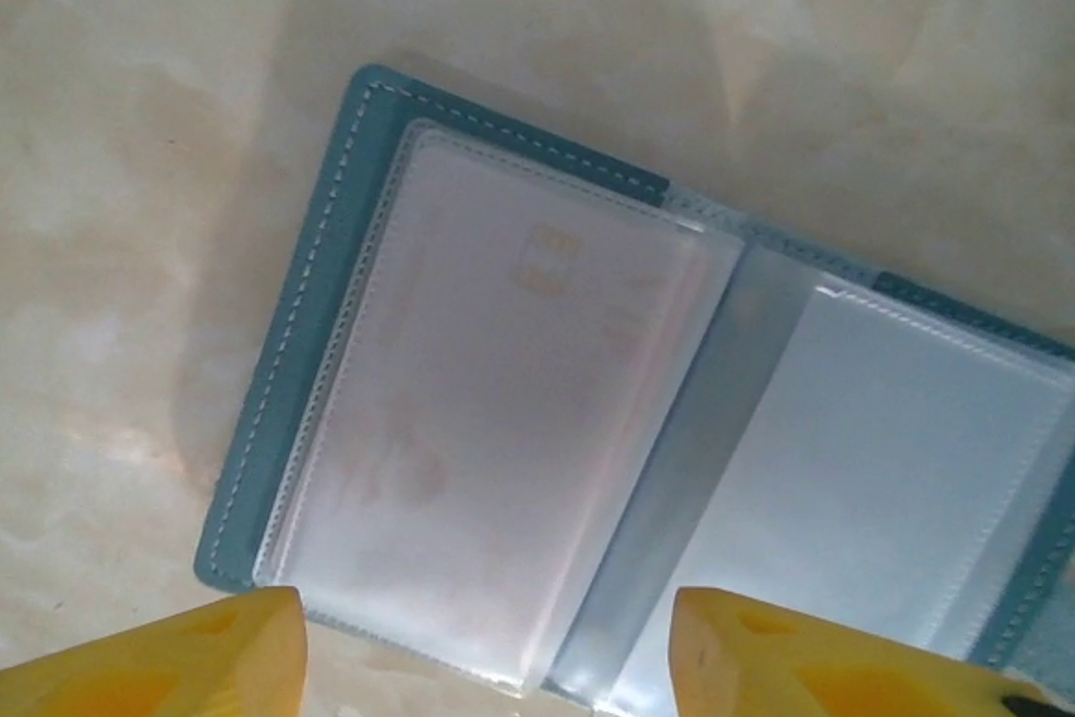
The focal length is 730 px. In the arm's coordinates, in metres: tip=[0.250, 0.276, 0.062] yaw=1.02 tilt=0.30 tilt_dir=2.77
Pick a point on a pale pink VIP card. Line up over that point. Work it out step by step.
Pale pink VIP card: at (535, 306)
Spot straight below the gripper: (499, 503)
Gap right in the picture ~ 0.006 m
Gap up in the picture ~ 0.036 m
Picture right, in the arm's axes = (cos(yaw), sin(yaw)) = (cos(1.02), sin(1.02)) = (0.523, 0.852)
Picture up, in the arm's axes = (-sin(yaw), cos(yaw)) = (-0.852, 0.523)
Move = gap right * picture right + gap up * picture up = 0.006 * (0.523, 0.852) + 0.036 * (-0.852, 0.523) = (-0.028, 0.024) m
Target = tip + move = (0.250, 0.276) + (-0.028, 0.024) = (0.222, 0.300) m
Length of the move = sqrt((-0.028)**2 + 0.024**2) = 0.037 m
Lined up already (within 0.02 m)? 0.037 >= 0.02, so no
